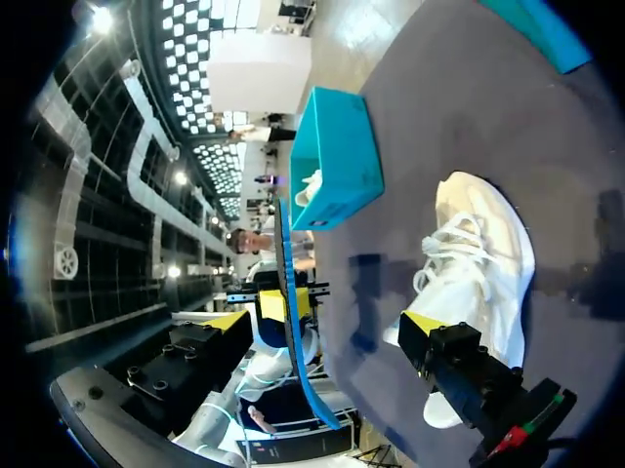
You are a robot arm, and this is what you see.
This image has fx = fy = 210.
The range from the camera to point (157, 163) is 4.37 meters.
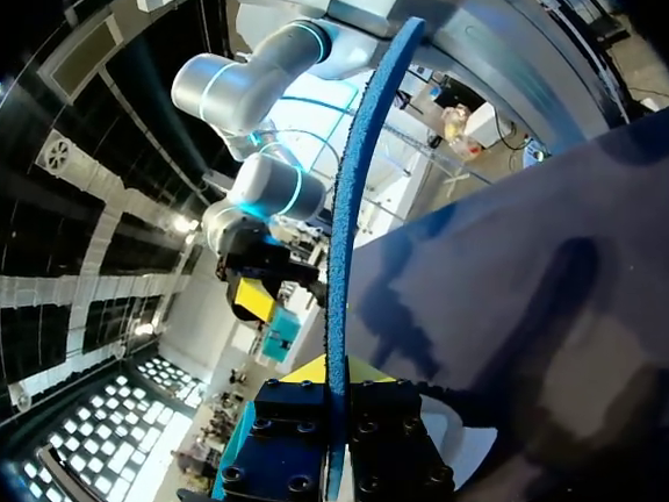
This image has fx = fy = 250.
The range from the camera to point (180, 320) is 6.27 meters.
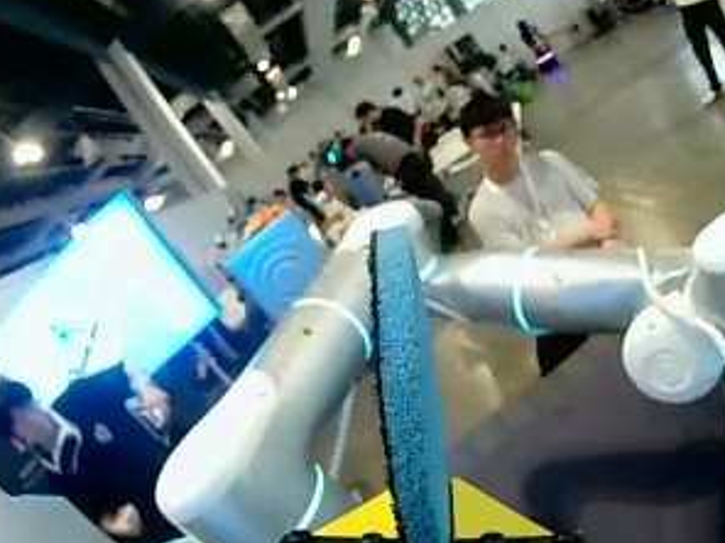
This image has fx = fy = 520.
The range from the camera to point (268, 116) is 7.20 meters.
